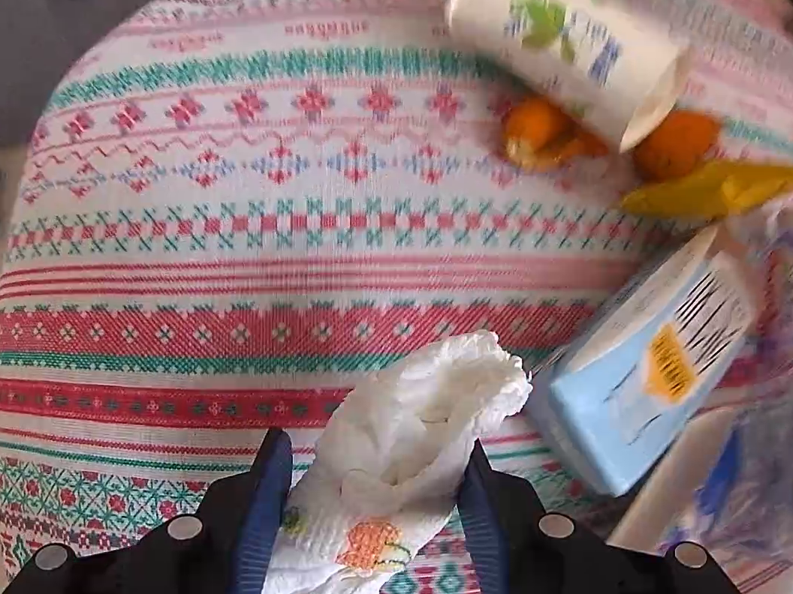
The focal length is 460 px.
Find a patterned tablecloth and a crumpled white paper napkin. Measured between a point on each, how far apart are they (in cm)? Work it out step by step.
Patterned tablecloth: at (230, 251), depth ≈ 15.9 cm
Crumpled white paper napkin: at (403, 439), depth ≈ 10.7 cm
Difference across the image ≈ 7.9 cm
Depth difference = 15.9 − 10.7 = 5.2 cm
Distance = √(difference across the image² + depth difference²) = √(7.9² + 5.2²) = 9.5 cm
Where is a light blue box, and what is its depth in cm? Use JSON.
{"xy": [651, 371], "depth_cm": 13.0}
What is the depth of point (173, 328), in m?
0.15
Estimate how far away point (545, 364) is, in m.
0.15
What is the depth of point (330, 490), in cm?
10.5
